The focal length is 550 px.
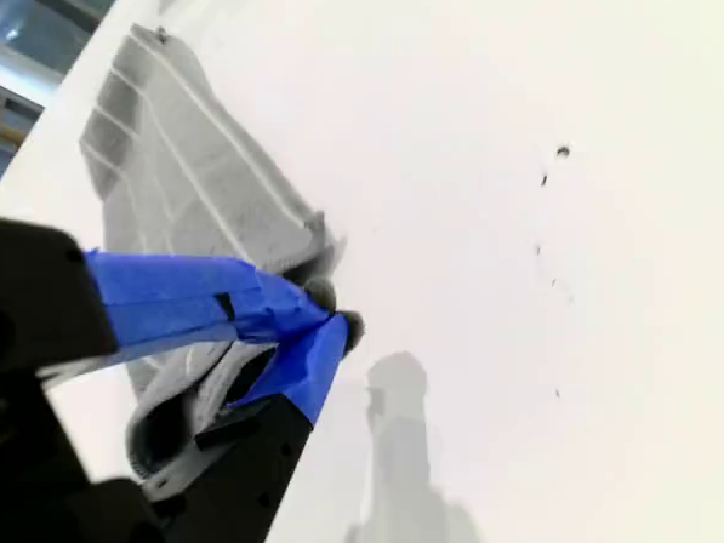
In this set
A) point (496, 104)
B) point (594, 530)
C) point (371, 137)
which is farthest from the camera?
point (371, 137)

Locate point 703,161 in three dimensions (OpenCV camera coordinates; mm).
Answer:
(74, -24, 118)

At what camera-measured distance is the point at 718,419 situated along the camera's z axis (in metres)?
0.10

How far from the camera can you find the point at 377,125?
0.21 meters

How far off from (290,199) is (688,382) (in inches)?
6.22

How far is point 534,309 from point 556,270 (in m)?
0.01

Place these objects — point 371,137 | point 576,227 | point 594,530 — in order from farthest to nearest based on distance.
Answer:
point 371,137, point 576,227, point 594,530

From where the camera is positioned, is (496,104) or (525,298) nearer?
(525,298)

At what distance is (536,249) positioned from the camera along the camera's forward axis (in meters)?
0.14

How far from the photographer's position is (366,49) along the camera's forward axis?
0.24 metres

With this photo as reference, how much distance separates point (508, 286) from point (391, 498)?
6.3 cm

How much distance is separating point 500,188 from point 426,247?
0.03m

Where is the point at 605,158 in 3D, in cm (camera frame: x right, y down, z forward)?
(6.1, -2.8, 13.5)

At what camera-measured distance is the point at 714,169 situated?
0.378ft

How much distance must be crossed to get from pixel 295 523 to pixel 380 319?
65mm

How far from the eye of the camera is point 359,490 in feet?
0.50

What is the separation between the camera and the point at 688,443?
0.10 metres

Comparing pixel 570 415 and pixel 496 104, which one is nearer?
pixel 570 415

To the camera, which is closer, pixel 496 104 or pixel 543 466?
pixel 543 466

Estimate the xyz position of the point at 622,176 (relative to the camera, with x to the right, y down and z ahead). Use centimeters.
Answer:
(6.2, -2.3, 13.0)

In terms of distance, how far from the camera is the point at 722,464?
0.10 metres

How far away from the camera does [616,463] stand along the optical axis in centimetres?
10.9

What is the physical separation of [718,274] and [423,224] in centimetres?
8.4
